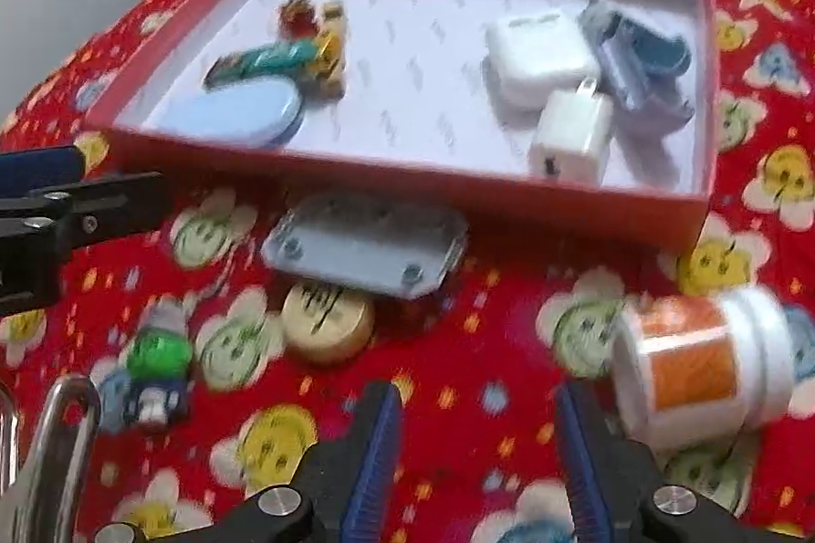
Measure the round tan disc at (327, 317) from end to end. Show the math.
True span ≈ 2.6 cm
Edge pixels: (320, 363), (332, 286)
Span in the image = √((332 - 320)² + (363 - 286)²) = 78 px
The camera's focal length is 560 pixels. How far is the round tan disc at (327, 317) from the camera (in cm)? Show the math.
Depth = focal length · true span / span in the image = 560 · 2.6 / 78 = 18.7 cm
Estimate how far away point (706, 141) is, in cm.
18.8
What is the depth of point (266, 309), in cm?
19.1
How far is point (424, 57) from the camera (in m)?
0.260
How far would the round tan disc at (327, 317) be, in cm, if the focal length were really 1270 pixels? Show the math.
Depth = focal length · true span / span in the image = 1270 · 2.6 / 78 = 42.3 cm
